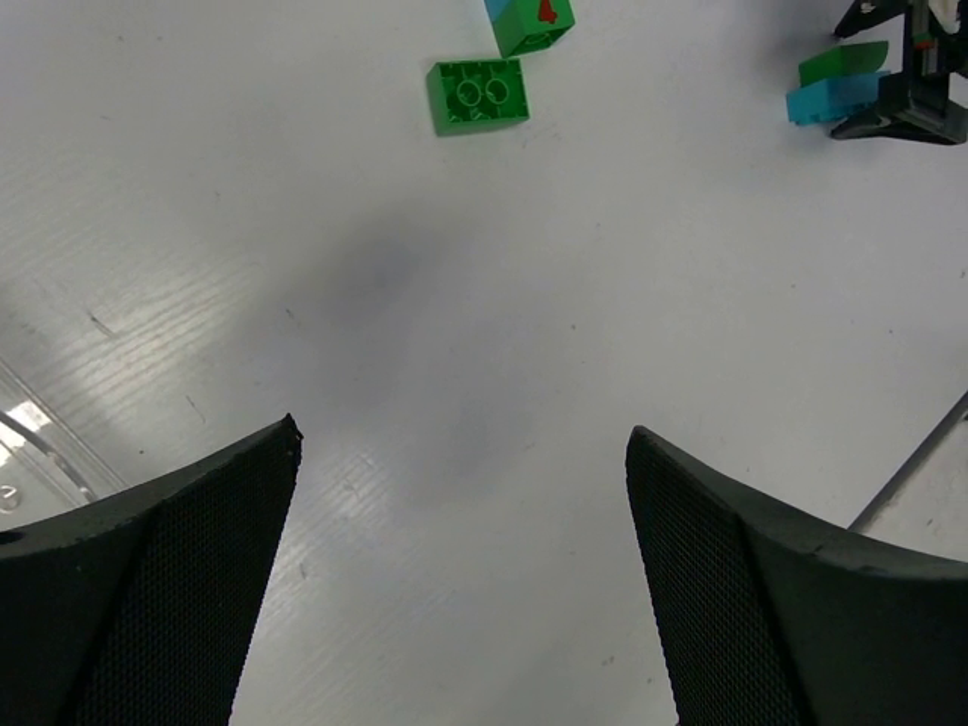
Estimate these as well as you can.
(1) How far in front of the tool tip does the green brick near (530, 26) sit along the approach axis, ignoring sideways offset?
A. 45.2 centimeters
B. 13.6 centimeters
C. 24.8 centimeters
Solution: C.
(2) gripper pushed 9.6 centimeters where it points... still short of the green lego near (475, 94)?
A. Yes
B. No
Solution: A.
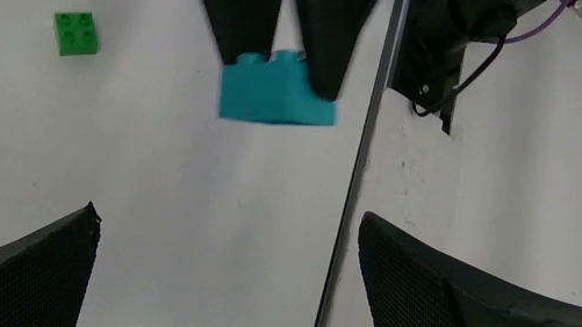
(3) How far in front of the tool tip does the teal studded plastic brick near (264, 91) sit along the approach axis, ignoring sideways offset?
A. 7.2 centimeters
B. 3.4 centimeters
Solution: B.
